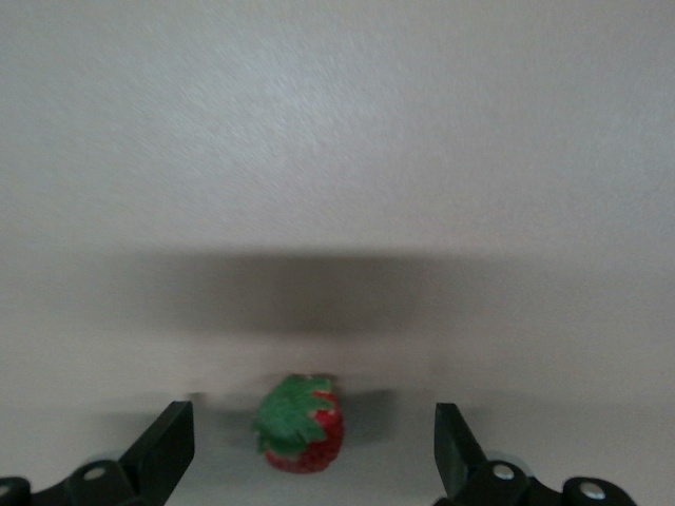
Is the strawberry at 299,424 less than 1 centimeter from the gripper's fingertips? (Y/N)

N

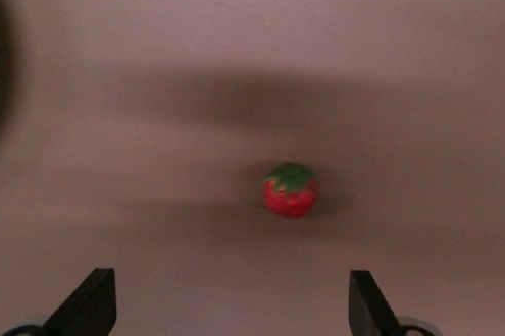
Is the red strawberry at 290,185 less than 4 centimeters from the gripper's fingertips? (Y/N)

N

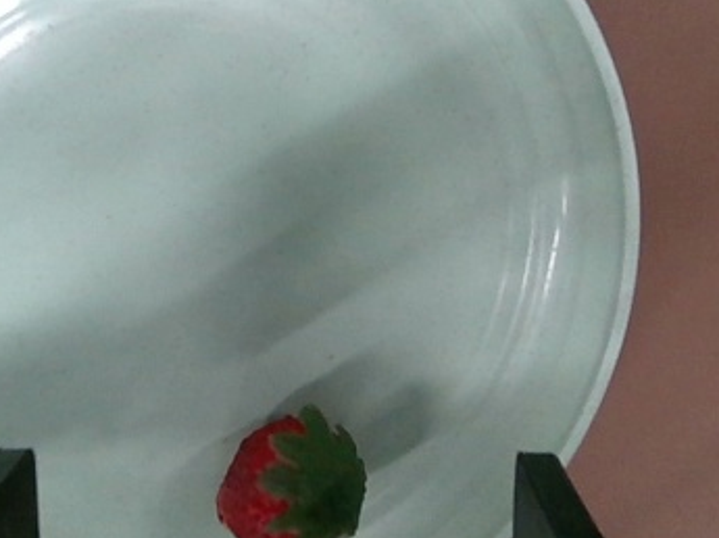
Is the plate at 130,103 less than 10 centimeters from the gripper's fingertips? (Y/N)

Y

